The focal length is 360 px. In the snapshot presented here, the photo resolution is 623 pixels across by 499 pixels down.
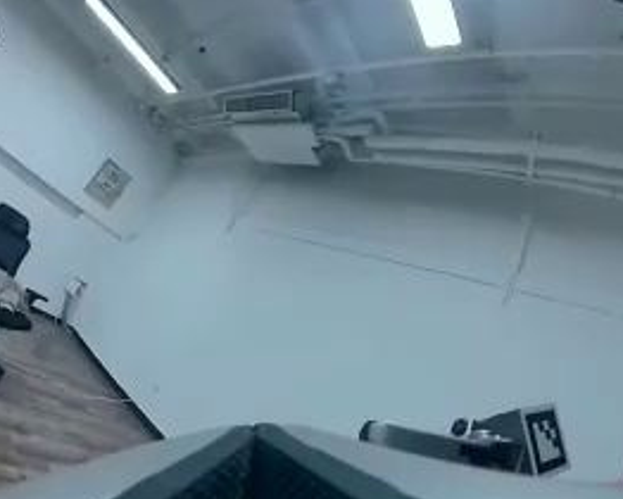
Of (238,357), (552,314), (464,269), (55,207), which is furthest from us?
(55,207)

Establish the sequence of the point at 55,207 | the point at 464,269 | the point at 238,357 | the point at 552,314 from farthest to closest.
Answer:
1. the point at 55,207
2. the point at 238,357
3. the point at 464,269
4. the point at 552,314

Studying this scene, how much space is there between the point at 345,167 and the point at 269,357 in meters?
2.268

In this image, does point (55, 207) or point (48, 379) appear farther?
point (55, 207)

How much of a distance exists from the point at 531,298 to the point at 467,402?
3.007 feet

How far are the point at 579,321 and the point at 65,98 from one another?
6401 mm

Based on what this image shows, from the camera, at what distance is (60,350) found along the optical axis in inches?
146.57

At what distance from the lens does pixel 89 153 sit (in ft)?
15.399

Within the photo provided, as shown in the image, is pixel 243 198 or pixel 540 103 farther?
pixel 243 198

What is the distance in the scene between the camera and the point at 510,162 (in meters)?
2.553

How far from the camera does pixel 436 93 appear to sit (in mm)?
3024

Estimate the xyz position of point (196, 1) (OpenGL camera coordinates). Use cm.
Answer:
(-121.1, 279.0, -335.6)

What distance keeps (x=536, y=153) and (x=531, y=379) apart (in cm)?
154.7

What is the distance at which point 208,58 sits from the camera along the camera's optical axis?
4.104 metres

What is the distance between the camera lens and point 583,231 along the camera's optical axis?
260.5 cm

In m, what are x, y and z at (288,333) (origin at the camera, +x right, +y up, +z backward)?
(-0.200, -0.783, -3.260)

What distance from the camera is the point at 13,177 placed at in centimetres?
391.6

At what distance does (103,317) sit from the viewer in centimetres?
459.9

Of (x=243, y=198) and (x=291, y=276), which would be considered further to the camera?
(x=243, y=198)

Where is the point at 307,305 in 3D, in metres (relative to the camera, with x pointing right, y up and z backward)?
(-0.028, -0.526, -3.348)

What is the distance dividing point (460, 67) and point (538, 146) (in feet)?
3.914

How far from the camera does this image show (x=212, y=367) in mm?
3412

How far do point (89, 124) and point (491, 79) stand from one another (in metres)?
5.248
